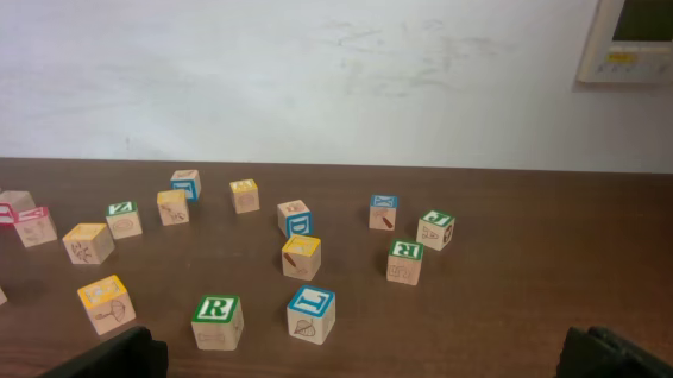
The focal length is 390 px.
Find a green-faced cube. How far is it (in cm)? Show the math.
Position in the image: (219, 319)
Edge pixels: (217, 295), (217, 350)
Span in pixels = 350 − 295 = 55 px
Physical span ≈ 4.3 cm
Depth = focal length × physical span ÷ span in pixels = 390 × 4.3 ÷ 55 = 30.5 cm
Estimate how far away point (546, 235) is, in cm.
47.3
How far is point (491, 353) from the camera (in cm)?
31.4
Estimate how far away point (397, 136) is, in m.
0.621
